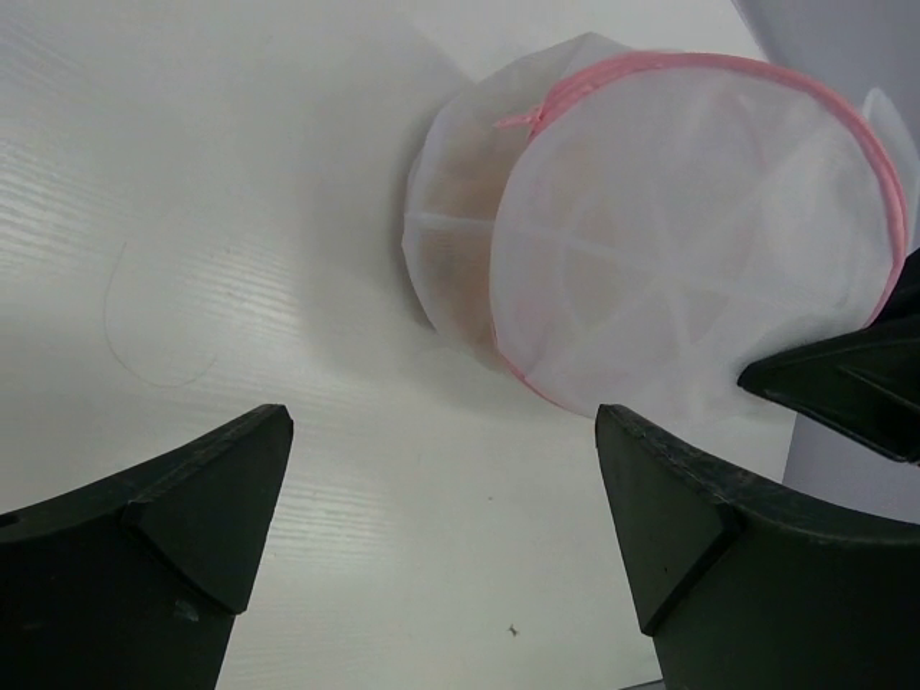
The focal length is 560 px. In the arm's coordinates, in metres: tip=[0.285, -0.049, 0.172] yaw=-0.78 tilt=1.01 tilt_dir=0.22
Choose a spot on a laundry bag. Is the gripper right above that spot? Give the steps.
Laundry bag: at (705, 212)
Going straight down, the gripper lands at: (232, 363)
Error right in the picture: about 0.132 m
Error up in the picture: about 0.064 m
Picture right, in the arm's axes = (cos(yaw), sin(yaw)) = (cos(-0.78), sin(-0.78)) = (0.711, -0.703)
Picture up, in the arm's axes = (-sin(yaw), cos(yaw)) = (0.703, 0.711)
Move = error right * picture right + error up * picture up = 0.132 * (0.711, -0.703) + 0.064 * (0.703, 0.711) = (0.139, -0.047) m
Goal = tip + move = (0.285, -0.049) + (0.139, -0.047) = (0.424, -0.096) m
Distance to move = sqrt(0.139^2 + (-0.047)^2) = 0.147 m
Lined up (within 0.02 m)? 0.147 >= 0.02, so no
